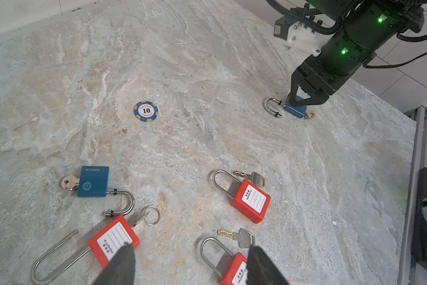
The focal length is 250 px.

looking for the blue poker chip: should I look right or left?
Left

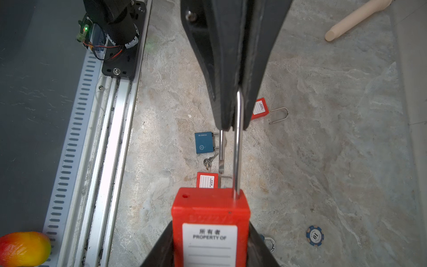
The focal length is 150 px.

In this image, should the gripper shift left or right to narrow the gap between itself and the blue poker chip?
Right

